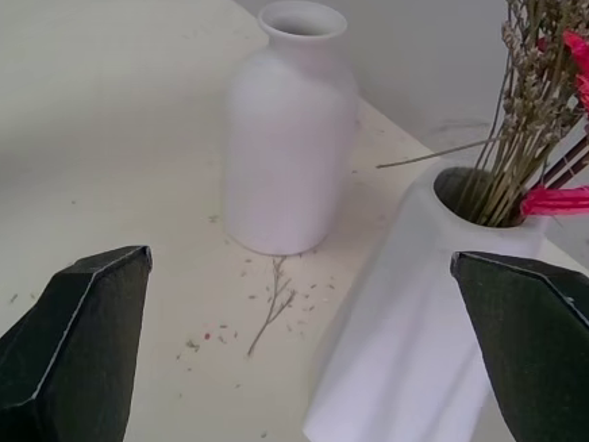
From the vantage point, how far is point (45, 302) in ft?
0.229

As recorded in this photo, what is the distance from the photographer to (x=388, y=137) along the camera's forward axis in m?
0.462

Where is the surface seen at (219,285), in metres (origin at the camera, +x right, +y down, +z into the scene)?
(-0.046, 0.040, 0.324)

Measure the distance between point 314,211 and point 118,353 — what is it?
248mm

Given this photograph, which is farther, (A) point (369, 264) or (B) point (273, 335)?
(B) point (273, 335)

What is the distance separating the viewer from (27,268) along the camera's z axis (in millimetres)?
312

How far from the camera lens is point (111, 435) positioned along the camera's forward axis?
0.078 m

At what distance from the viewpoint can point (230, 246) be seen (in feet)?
1.142

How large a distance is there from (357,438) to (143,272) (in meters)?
0.168

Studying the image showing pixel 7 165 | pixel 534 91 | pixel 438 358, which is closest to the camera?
pixel 534 91

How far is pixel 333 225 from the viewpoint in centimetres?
37.6

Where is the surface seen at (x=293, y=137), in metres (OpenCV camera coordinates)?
(-0.001, -0.044, 0.282)

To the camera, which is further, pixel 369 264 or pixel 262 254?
pixel 262 254

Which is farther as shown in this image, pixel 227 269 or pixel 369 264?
pixel 227 269

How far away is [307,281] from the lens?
13.25 inches

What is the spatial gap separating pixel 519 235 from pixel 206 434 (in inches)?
6.78

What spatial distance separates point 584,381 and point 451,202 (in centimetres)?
12.7

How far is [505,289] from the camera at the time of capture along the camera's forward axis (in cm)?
8.9

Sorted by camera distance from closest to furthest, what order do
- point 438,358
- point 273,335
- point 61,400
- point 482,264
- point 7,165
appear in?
point 61,400 < point 482,264 < point 438,358 < point 273,335 < point 7,165

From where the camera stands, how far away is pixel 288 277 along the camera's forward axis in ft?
1.105

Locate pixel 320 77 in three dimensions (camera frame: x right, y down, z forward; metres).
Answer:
(0.013, -0.073, 0.273)

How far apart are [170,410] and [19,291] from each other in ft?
0.385

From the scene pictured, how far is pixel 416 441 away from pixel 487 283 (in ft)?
0.505
